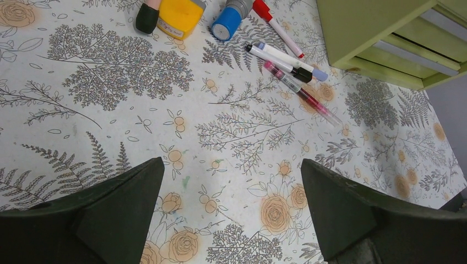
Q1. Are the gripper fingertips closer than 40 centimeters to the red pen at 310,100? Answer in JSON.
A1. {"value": true}

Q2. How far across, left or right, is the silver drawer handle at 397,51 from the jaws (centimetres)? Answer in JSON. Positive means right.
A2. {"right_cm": 25.1}

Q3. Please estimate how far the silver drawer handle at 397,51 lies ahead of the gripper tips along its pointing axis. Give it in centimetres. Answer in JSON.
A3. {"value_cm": 24.6}

